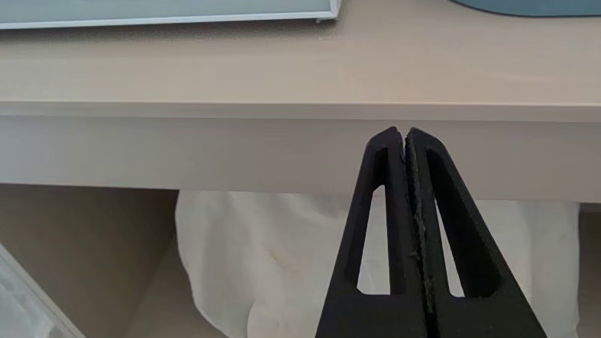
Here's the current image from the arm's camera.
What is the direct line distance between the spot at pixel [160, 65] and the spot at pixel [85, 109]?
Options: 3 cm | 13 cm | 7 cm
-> 7 cm
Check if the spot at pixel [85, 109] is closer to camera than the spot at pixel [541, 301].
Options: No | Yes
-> Yes
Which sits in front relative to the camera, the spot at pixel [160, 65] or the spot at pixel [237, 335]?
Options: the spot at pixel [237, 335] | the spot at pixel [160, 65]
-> the spot at pixel [160, 65]
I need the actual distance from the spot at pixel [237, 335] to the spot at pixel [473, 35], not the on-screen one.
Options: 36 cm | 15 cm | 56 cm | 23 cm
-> 56 cm
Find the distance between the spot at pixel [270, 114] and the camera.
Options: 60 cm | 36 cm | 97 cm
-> 36 cm
